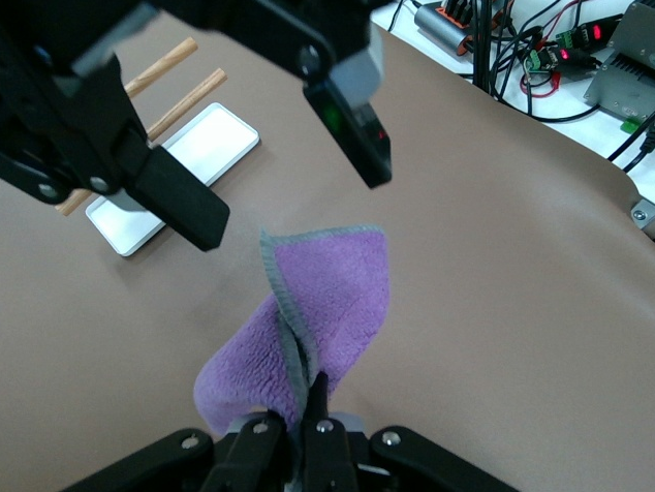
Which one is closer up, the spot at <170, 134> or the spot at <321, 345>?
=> the spot at <321, 345>
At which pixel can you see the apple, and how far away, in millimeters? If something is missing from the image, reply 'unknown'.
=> unknown
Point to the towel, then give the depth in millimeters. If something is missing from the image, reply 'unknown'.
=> <338, 298>, 158 millimetres
